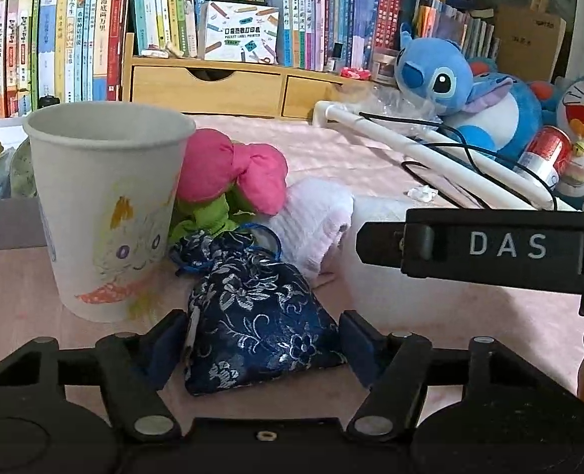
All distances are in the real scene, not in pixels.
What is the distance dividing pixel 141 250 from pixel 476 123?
55.2 centimetres

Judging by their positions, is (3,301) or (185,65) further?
(185,65)

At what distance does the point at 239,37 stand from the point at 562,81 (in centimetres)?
56.1

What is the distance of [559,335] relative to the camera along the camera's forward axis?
0.196 meters

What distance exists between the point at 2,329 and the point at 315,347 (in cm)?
13.8

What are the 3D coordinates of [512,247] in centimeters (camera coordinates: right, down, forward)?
(5.9, 0.3, 8.8)

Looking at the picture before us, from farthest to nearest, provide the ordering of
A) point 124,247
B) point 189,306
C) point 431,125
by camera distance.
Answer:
point 431,125
point 189,306
point 124,247

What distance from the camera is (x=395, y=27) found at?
0.607 m

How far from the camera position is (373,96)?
1.588 feet

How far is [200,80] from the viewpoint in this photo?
50.6cm

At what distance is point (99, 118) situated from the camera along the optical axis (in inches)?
6.19

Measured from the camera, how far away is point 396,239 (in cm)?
12.6

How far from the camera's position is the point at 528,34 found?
1.774ft

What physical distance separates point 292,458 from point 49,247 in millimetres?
136

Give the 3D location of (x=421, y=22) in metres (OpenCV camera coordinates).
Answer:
(0.244, -0.389, 0.579)

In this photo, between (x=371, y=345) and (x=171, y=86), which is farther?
(x=171, y=86)

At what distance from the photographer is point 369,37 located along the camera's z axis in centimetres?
61.6

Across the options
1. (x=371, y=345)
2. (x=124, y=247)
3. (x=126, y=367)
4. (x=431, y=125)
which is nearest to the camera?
(x=126, y=367)

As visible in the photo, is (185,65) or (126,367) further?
(185,65)

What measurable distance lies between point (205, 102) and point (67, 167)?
1.446ft

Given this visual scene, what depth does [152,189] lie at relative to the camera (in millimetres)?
132

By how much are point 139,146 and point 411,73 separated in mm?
515

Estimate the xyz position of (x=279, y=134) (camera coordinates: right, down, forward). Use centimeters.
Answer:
(-1.6, -13.5, 48.1)
